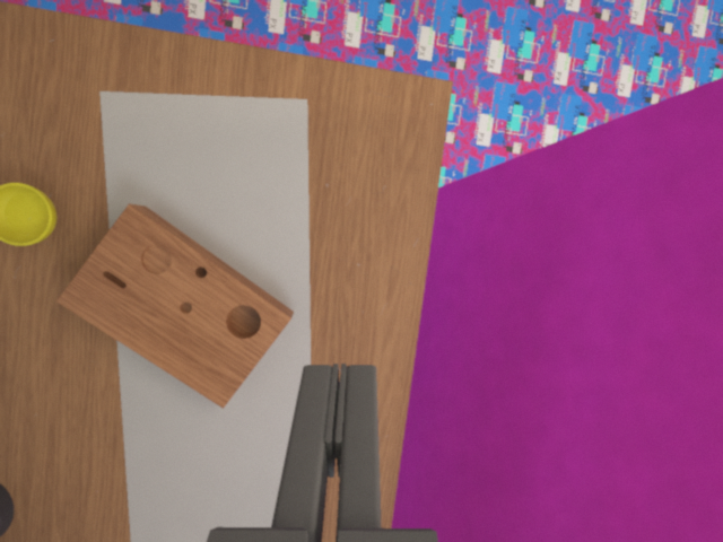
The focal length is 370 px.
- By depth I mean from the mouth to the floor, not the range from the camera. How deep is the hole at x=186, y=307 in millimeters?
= 7
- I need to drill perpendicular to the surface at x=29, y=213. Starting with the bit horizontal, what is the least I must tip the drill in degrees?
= 90
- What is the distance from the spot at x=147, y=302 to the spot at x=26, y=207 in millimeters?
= 163
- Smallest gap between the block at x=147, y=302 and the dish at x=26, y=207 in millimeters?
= 52
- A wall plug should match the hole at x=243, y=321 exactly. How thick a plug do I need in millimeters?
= 36
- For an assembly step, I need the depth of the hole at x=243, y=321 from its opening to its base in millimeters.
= 23
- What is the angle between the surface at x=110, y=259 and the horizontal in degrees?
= 0
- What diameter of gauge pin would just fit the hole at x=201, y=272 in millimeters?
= 12
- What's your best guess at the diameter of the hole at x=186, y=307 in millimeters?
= 12
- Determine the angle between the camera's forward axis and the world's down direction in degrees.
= 8
